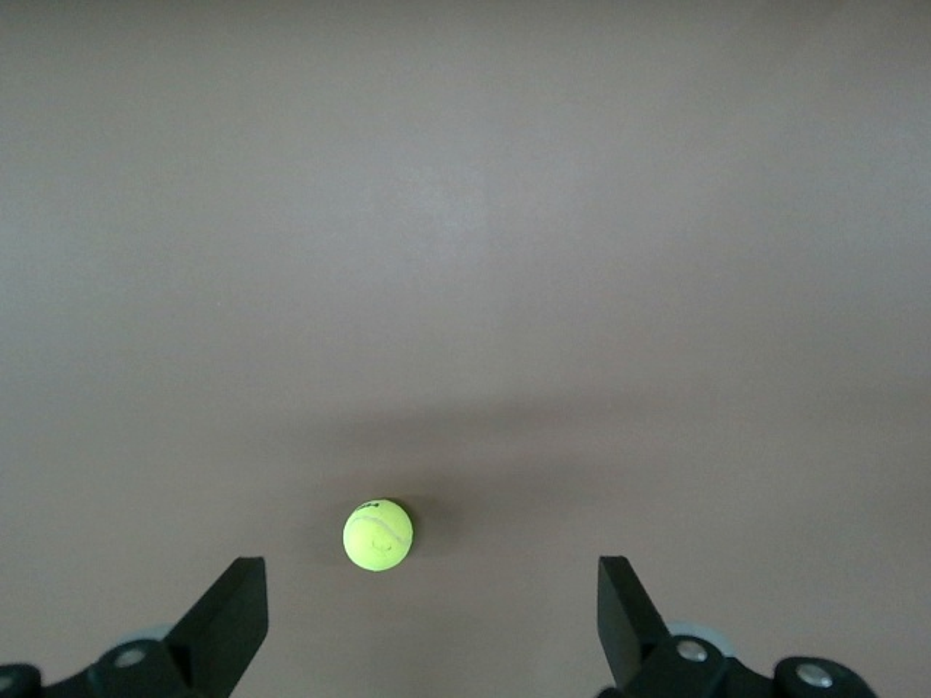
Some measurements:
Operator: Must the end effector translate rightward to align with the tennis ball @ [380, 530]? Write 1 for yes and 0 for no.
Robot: 0
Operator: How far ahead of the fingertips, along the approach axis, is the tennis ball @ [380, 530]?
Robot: 38.5 cm ahead.
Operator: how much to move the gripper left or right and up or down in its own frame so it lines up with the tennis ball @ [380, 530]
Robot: Move the gripper 8.0 cm left and 14.6 cm down.
